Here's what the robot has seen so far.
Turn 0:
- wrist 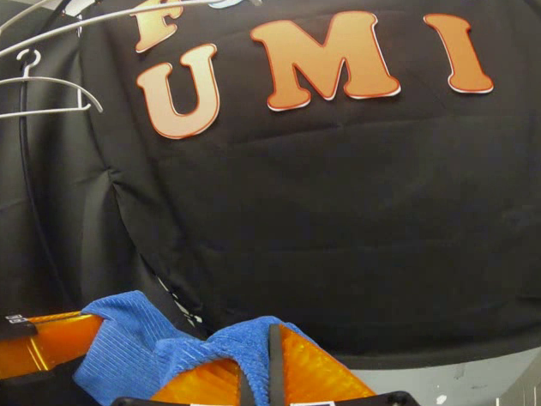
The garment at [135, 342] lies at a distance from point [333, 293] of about 31.4 in.
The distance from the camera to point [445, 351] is 32.3 in.
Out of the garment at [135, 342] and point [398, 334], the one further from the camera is point [398, 334].
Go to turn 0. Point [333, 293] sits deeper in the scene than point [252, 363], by 29.3 in.
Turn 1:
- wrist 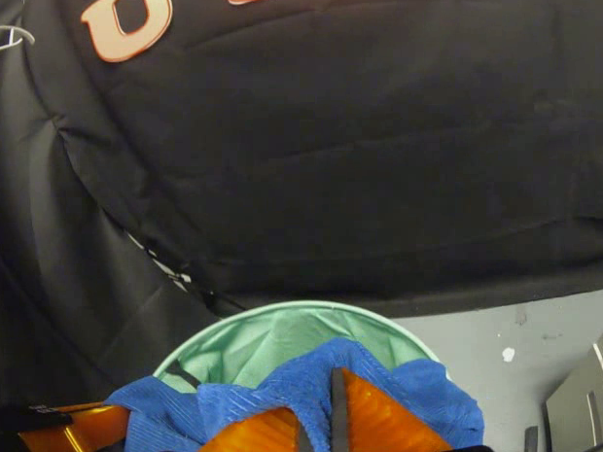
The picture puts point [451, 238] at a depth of 31.8 in.
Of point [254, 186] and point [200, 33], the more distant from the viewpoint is point [254, 186].
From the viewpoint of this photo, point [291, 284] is 39.9 in away.
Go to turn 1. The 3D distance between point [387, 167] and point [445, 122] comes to 7.5 in.
